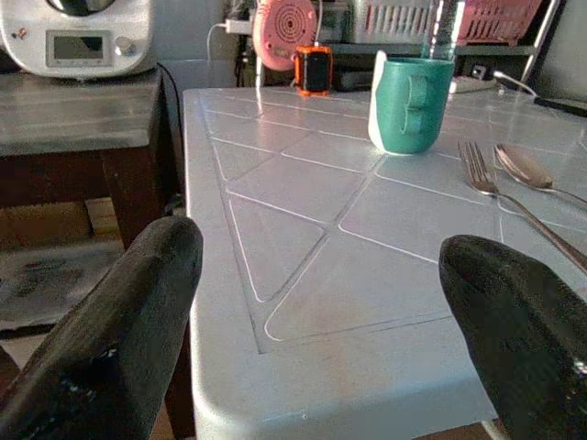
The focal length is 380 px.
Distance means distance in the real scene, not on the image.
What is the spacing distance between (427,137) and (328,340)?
0.940 ft

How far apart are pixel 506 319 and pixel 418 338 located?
10.6cm

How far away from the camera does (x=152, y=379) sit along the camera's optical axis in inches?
2.74

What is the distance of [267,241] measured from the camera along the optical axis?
0.24 meters

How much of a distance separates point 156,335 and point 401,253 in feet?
0.62

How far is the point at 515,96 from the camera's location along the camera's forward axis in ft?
2.53

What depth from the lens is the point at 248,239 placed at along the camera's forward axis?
9.63 inches

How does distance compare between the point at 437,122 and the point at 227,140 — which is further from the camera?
the point at 227,140

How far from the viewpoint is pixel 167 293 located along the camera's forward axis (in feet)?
0.25

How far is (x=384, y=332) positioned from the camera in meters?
0.17

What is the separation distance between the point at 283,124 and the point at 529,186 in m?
0.31

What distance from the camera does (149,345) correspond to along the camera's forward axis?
0.222 feet

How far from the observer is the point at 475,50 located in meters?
0.89

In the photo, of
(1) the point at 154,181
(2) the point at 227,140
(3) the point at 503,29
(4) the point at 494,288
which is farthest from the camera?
(3) the point at 503,29

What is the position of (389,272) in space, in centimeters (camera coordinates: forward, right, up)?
(21.7, 5.4, -3.2)

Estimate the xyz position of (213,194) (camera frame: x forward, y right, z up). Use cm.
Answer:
(30.7, -6.9, 1.8)

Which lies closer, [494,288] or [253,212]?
[494,288]

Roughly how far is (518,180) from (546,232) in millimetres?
94

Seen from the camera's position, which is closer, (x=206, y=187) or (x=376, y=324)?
(x=376, y=324)

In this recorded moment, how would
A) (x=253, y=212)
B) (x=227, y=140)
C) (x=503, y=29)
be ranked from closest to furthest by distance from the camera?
(x=253, y=212)
(x=227, y=140)
(x=503, y=29)

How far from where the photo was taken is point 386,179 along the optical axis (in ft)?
1.12

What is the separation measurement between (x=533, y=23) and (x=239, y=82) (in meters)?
0.75

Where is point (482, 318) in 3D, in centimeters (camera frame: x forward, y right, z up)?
(8.1, 4.1, -2.2)
